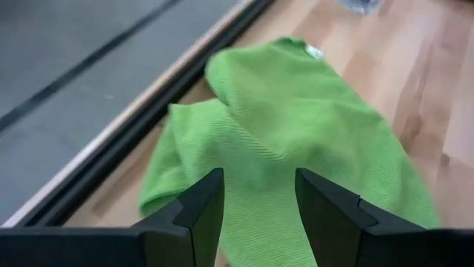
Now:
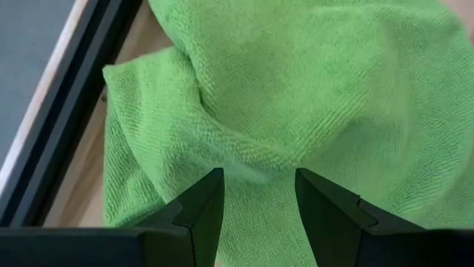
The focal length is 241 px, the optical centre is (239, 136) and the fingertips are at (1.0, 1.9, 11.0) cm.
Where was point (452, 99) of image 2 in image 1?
[383, 155]
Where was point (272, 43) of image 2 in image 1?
[272, 108]
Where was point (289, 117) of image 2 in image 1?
[279, 140]
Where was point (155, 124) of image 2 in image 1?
[199, 129]
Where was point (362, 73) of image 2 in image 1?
[323, 126]
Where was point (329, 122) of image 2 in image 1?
[303, 144]
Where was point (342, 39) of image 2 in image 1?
[312, 112]
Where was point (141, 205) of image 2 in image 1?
[171, 187]
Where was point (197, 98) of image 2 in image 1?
[230, 115]
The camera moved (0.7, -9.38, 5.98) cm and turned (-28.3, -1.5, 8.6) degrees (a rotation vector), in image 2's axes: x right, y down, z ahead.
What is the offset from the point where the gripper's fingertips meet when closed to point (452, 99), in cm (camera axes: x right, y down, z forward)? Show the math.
Same point in image 1: (383, 155)
Lens distortion: small
With the camera's turn undone = (383, 155) rotated by (28.3, 1.5, -8.6) degrees = (401, 3)
Shift in y = 3 - 99 = -96 px
Pixels from centre = 3 - 136 = -133 px
Depth = (focal length * move down - pixels from centre * move ahead) / shift = (241 * (-9.38) - (-133) * 5.98) / (-96) = (-2260.58 - (-795.34)) / (-96) = -1465.24 / (-96) = 15.3 cm
Right of the camera: about 13.8 cm
Down from the camera: about -2.3 cm
From the fingertips = (right, down, depth) - fingertips = (13.8, -2.3, 15.3) - (1.0, 1.9, 11.0) = (12.8, -4.2, 4.3) cm
Between the fingers? no
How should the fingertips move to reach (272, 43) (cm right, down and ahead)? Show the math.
Same point in image 1: (272, 108)
Lens distortion: small
With the camera's turn undone = (272, 108) rotated by (28.3, 1.5, -8.6) degrees = (270, -39)
Shift in y = -39 - 43 = -82 px
Pixels from centre = -39 - 136 = -175 px
Depth = (focal length * move down - pixels from centre * move ahead) / shift = (241 * (-9.38) - (-175) * 5.98) / (-82) = (-2260.58 - (-1046.5)) / (-82) = -1214.08 / (-82) = 14.8 cm
Right of the camera = (x - centre x) * depth / focal length = (272 - 239) * 14.8 / 241 = 2.0 cm
Down from the camera = (y - centre y) * depth / focal length = (43 - 136) * 14.8 / 241 = -5.7 cm
From the fingertips = (right, down, depth) - fingertips = (2.0, -5.7, 14.8) - (1.0, 1.9, 11.0) = (1.0, -7.6, 3.8) cm
Between the fingers? no
